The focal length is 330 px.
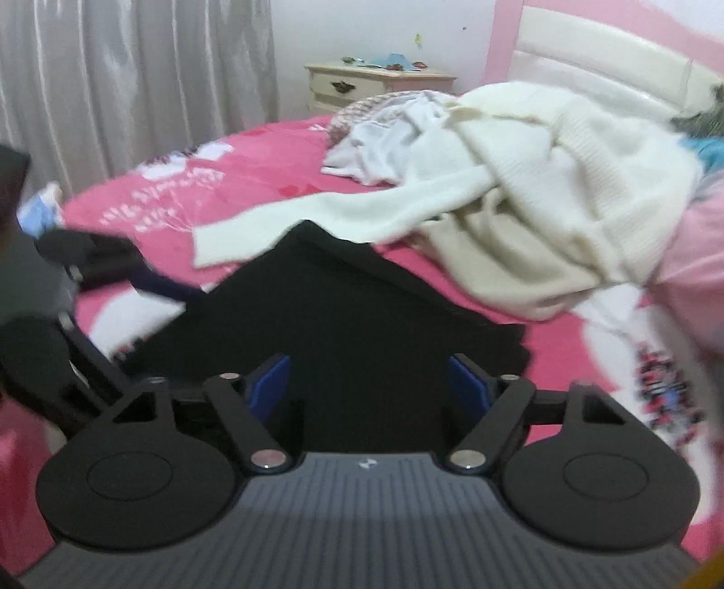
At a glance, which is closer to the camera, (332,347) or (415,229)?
(332,347)

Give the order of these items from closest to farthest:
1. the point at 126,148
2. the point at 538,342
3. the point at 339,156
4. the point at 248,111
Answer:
the point at 538,342, the point at 339,156, the point at 126,148, the point at 248,111

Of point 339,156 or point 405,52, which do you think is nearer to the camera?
point 339,156

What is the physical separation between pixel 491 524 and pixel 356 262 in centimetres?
24.0

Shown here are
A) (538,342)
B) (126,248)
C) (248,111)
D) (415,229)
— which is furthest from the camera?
(248,111)

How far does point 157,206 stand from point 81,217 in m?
0.148

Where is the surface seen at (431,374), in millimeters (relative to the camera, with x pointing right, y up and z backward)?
(42, -49, -199)

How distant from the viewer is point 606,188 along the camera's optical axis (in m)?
0.275

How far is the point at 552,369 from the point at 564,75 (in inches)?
43.21

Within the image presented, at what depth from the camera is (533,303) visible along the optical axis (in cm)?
25.9

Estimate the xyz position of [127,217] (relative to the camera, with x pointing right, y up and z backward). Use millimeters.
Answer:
(-333, 106, -382)

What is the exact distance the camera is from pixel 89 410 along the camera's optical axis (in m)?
0.109

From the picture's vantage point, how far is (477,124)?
1.060 ft

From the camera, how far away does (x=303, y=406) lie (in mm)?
185

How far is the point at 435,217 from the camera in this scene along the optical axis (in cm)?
31.8

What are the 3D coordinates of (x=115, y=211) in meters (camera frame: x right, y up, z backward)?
(-0.370, 0.121, -0.393)

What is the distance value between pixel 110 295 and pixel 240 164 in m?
0.312

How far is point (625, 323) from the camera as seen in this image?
0.246 metres

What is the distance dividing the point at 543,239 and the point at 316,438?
0.256m

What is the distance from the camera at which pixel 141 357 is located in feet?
0.698

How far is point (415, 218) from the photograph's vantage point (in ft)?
1.056

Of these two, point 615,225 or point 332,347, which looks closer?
point 332,347

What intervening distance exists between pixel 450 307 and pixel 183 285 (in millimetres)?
201
